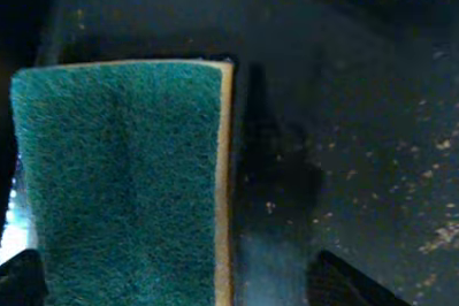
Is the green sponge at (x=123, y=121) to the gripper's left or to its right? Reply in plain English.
To center on the green sponge at (x=123, y=121), the arm must translate left.

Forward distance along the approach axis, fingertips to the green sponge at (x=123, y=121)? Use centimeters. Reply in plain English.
The approach depth from the fingertips to the green sponge at (x=123, y=121) is about 1.9 cm.

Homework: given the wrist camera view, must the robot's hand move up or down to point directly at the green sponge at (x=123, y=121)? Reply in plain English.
In the camera picture, the vertical way to aim at the green sponge at (x=123, y=121) is up.

